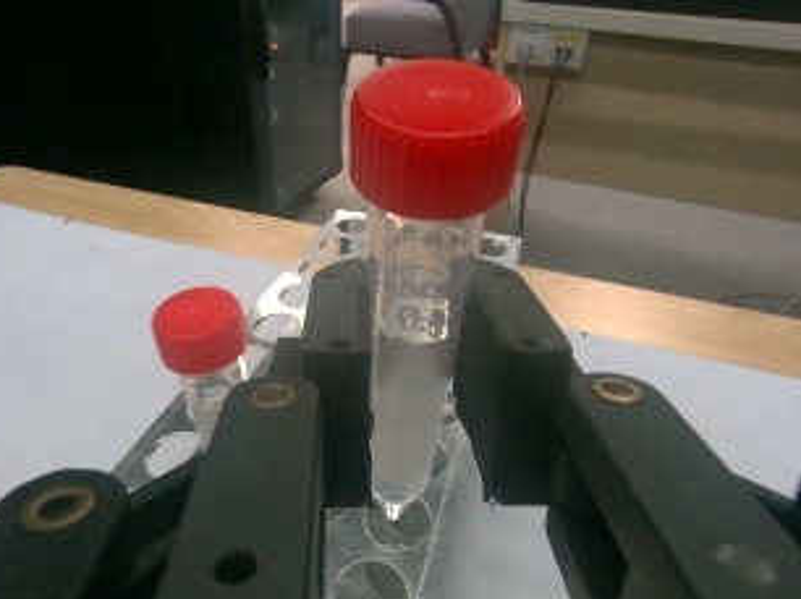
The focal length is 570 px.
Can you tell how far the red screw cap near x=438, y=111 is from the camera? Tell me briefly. About 2.3 in.
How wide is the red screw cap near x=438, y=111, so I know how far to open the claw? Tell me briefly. Just about 0.7 in.
